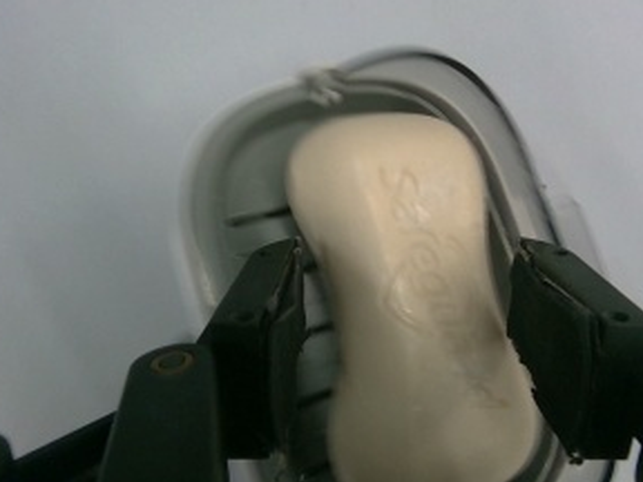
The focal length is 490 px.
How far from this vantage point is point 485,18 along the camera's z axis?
0.586 feet

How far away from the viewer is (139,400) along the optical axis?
0.061 metres

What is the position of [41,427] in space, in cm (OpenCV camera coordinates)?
(-8.4, 5.6, 15.3)

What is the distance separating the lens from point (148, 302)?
15.9 centimetres

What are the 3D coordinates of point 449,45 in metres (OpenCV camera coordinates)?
(0.048, -0.072, 0.176)

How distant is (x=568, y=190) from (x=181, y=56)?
0.145 metres

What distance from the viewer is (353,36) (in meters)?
0.176

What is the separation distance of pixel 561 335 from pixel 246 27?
5.91 inches

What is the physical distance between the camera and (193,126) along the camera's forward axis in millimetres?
169

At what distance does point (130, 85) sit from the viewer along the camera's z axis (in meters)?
0.170

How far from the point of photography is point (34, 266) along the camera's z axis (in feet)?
0.525

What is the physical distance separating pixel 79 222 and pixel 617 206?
0.612 ft

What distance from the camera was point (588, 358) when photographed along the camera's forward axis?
0.217ft

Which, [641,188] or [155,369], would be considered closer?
[155,369]

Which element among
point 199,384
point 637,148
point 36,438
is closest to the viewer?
point 199,384

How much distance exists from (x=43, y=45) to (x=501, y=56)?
0.159 meters

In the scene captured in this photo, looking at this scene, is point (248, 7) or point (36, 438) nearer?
point (36, 438)

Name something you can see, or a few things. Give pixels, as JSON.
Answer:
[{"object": "soap bar", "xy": [409, 317]}]
